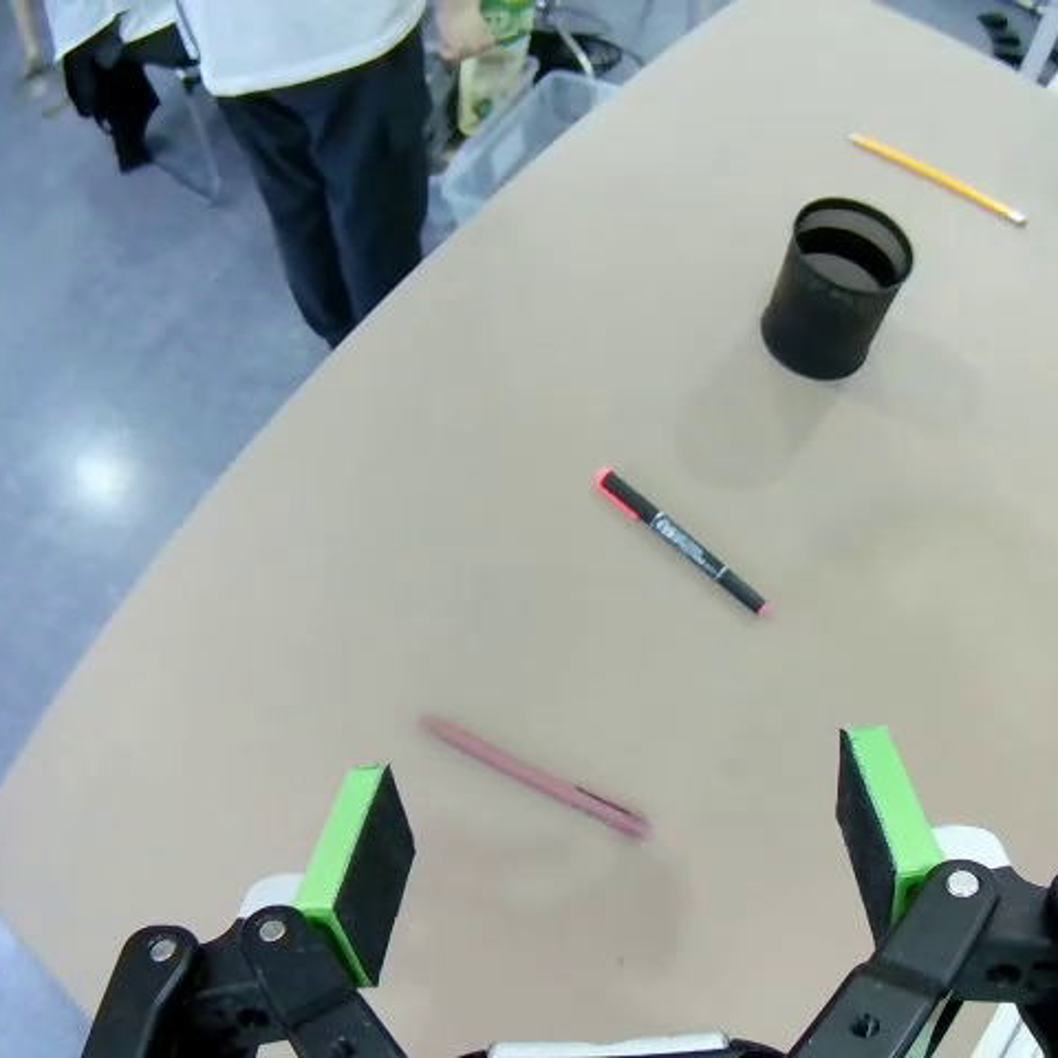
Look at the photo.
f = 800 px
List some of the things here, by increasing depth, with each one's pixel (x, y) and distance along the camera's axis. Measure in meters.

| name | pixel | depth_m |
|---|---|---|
| pink pen | [574, 796] | 0.431 |
| black marker pen | [616, 488] | 0.502 |
| clear plastic bin | [514, 137] | 1.745 |

